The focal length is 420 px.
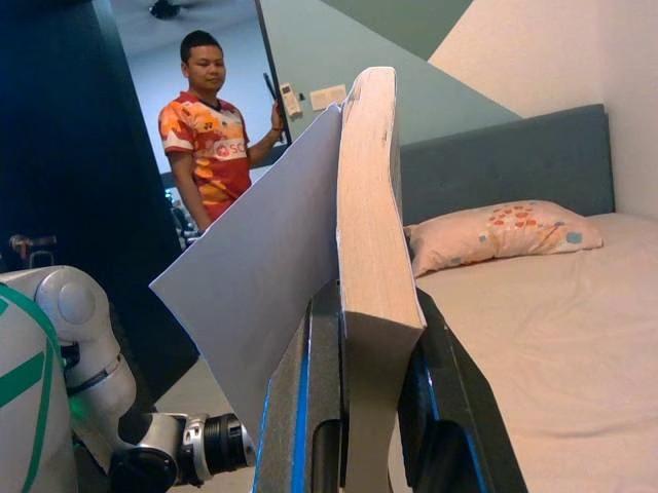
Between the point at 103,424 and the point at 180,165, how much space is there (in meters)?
1.38

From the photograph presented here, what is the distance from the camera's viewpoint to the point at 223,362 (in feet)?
0.33

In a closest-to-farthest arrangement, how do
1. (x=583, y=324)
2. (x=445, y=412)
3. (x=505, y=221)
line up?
1. (x=445, y=412)
2. (x=583, y=324)
3. (x=505, y=221)

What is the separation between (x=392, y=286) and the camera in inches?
2.97

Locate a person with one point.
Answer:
(211,134)

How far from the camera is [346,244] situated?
83mm

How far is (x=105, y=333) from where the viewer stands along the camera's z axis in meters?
0.41

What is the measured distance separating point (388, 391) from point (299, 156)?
0.218 feet

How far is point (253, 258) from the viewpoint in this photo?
3.85 inches

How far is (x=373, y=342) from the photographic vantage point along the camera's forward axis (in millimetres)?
74

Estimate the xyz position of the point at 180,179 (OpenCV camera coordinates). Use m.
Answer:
(-0.591, -0.243, 1.651)

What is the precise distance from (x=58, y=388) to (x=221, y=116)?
1.58 meters

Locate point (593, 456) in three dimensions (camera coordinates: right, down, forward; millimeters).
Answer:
(391, 321, 613)

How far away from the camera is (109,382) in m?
0.41

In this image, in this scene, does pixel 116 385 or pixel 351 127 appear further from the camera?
pixel 116 385

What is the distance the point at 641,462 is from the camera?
58.4 cm

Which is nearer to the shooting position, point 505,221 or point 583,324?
point 583,324

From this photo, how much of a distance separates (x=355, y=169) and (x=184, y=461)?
0.41 metres
